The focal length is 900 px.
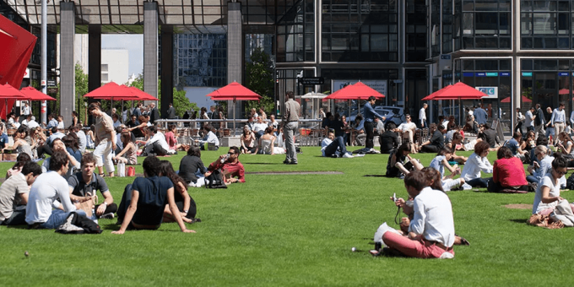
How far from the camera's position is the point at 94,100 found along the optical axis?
219 feet

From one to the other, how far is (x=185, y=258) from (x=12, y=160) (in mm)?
18852

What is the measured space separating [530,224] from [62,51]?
4934 centimetres

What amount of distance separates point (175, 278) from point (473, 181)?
10797 mm

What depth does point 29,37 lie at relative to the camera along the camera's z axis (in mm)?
23719

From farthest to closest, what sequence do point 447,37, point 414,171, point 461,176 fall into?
point 447,37, point 461,176, point 414,171

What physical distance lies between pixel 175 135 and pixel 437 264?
26.9m

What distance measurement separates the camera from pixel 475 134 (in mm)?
40062

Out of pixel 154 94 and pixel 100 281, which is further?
pixel 154 94

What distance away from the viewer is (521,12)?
4719cm

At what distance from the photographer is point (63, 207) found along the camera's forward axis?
11383 mm

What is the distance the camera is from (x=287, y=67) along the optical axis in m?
59.5

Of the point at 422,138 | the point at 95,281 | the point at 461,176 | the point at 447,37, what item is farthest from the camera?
the point at 447,37

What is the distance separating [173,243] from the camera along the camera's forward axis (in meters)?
10.3

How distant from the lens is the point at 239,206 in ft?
47.6

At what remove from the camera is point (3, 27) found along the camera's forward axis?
22828 millimetres

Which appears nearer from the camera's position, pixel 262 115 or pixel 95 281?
pixel 95 281

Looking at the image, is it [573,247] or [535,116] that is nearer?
[573,247]

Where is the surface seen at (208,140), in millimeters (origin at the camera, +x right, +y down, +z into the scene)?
(-3007, -114, 34562)

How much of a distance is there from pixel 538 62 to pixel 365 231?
38.7 metres

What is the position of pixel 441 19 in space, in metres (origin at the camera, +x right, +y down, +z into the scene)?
(8.87, -7.08, 51.38)

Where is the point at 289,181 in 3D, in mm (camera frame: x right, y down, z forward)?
(46, 817, 19516)

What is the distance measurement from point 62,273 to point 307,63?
167ft
